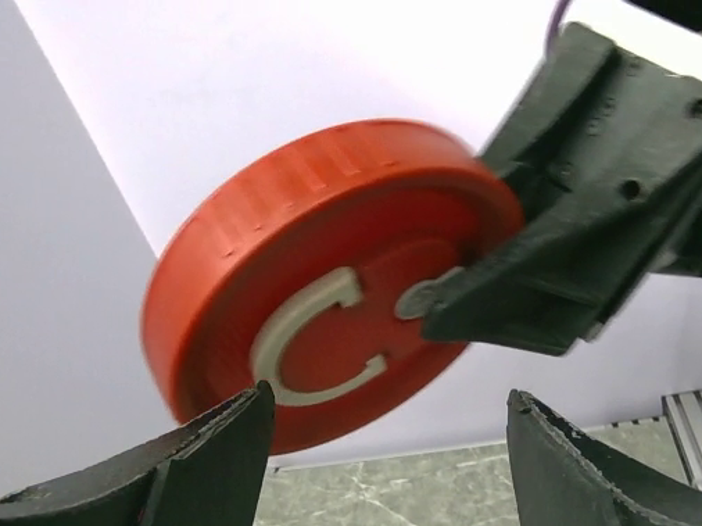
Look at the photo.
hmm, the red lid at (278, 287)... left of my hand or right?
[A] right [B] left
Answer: [B] left
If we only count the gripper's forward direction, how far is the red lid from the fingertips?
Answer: 0.6 centimetres
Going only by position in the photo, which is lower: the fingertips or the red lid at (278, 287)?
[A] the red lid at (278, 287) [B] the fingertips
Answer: [B] the fingertips
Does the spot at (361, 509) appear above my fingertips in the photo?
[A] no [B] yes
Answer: [A] no
